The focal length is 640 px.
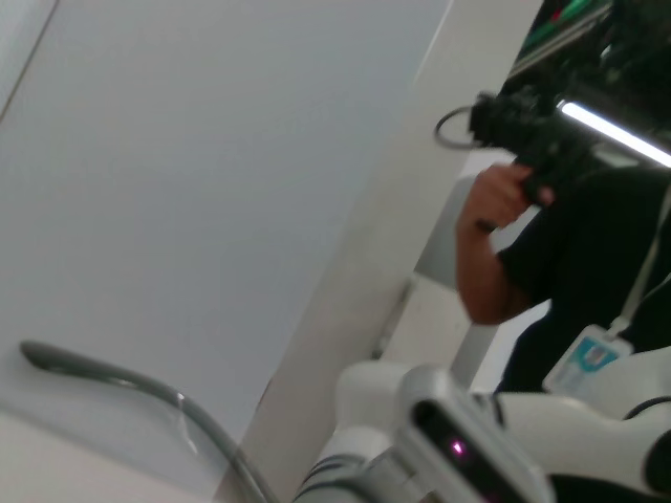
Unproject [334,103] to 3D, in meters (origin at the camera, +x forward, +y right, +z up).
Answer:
(0.714, 0.007, 0.170)

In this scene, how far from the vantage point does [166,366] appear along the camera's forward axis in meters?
0.705

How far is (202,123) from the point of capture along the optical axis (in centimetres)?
69.8

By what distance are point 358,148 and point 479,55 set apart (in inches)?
44.54

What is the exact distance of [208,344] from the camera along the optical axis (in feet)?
2.327

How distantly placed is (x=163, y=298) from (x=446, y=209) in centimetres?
134.2

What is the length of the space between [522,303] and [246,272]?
43.1cm

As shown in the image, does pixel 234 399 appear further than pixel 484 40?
No

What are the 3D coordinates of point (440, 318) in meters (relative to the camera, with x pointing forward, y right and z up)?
(1.707, 0.300, -0.170)

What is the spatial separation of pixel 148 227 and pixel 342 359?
1.065 metres

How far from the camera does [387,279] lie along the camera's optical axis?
1.699 meters

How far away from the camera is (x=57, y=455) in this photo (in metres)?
0.653

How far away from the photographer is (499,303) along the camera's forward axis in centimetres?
92.8

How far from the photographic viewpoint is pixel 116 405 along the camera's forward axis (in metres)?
0.701

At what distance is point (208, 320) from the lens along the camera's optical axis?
27.88 inches

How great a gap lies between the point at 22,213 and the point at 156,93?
0.622 feet

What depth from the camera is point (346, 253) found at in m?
1.644

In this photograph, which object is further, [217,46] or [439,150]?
[439,150]

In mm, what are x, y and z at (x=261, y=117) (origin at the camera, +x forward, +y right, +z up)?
(705, -74, 151)

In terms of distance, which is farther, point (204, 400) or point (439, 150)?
point (439, 150)

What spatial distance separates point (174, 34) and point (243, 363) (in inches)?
14.44
